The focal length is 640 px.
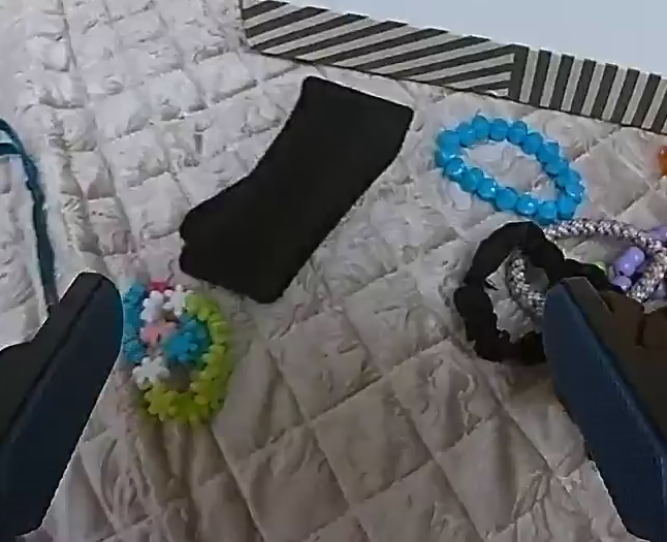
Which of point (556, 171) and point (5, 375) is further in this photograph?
point (556, 171)

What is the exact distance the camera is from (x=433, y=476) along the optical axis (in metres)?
0.21

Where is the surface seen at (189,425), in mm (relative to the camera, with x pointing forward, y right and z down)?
(219, -50, 56)

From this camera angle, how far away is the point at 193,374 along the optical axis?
0.22 meters

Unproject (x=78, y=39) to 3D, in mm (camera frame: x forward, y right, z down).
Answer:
(356, -160, -138)

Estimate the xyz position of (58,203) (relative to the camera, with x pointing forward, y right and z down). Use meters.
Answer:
(0.265, -0.122, -0.026)

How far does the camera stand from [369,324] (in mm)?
240

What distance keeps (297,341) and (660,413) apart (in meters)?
0.17

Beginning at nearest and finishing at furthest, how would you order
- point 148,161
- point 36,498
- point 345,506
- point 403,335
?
point 36,498
point 345,506
point 403,335
point 148,161

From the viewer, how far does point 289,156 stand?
253 millimetres

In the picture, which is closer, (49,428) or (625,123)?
(49,428)

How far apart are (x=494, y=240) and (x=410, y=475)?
96mm

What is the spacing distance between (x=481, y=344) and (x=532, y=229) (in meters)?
0.05

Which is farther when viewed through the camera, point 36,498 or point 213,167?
point 213,167

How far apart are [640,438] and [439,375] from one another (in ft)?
0.50

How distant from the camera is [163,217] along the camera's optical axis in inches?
10.85

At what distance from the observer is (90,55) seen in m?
0.34

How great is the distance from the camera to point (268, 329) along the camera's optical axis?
241 mm

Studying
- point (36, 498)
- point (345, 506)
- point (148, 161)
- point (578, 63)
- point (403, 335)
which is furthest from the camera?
point (148, 161)

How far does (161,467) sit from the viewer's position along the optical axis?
8.35 inches

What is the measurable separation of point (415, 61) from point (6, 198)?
0.21 metres

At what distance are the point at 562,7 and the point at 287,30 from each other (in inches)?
6.75

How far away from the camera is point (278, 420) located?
0.721ft
